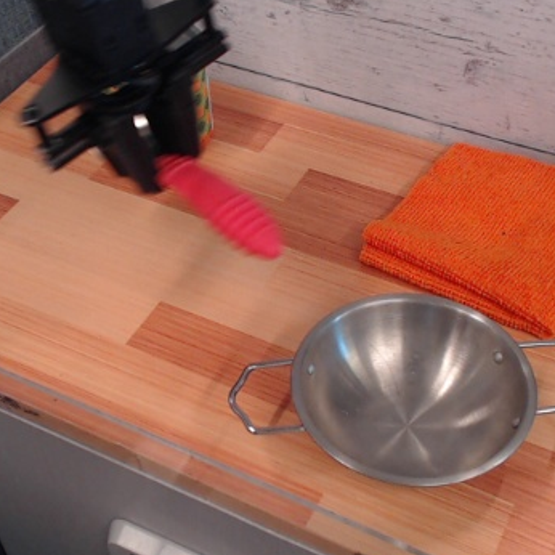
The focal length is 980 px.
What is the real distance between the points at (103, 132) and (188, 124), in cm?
4.1
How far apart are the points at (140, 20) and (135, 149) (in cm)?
5.6
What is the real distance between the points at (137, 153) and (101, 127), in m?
0.019
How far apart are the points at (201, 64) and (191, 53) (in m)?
0.009
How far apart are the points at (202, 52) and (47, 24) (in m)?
0.069
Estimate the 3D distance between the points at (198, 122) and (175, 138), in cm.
1.6
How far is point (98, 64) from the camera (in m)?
0.400
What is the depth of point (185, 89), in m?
0.427
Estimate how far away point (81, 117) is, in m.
0.414
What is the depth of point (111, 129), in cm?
40.9
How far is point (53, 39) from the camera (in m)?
0.418
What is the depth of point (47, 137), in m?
0.400
